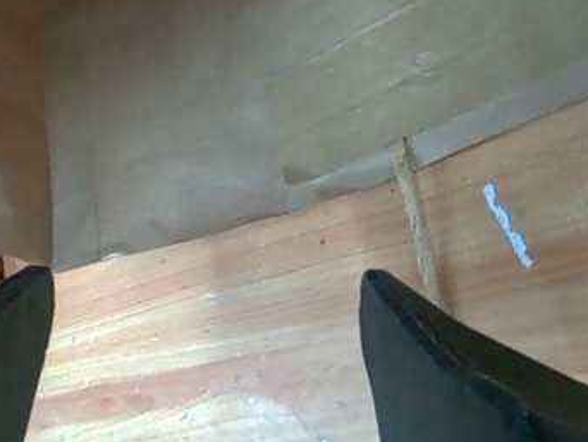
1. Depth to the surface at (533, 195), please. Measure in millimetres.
193 millimetres.
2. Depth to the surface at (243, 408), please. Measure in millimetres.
237 millimetres.
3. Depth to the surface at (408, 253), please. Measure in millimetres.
211 millimetres.
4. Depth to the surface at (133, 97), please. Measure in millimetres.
276 millimetres.
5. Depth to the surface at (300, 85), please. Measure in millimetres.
235 millimetres.
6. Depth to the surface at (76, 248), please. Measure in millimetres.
284 millimetres.
